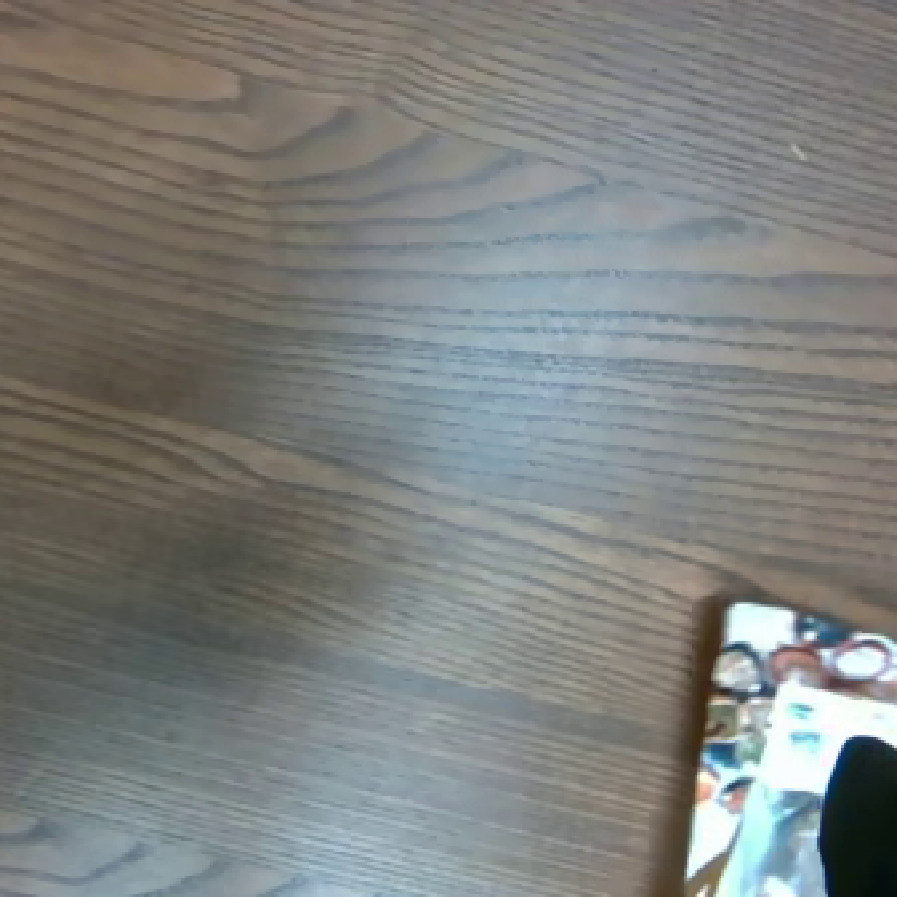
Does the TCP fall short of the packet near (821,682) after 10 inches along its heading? No
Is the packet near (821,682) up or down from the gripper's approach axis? Down
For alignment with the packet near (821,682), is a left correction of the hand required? No
